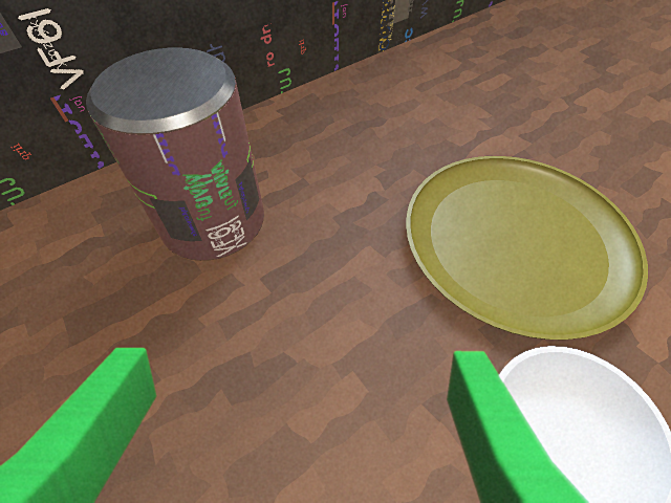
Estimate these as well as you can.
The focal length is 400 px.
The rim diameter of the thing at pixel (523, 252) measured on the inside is 6 inches.
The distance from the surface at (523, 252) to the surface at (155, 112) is 9 inches.
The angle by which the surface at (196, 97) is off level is 0 degrees.
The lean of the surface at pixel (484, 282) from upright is 90 degrees.
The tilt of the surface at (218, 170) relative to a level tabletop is 90 degrees.
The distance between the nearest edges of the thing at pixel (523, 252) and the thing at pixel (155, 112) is 4 inches.
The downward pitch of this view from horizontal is 54 degrees.
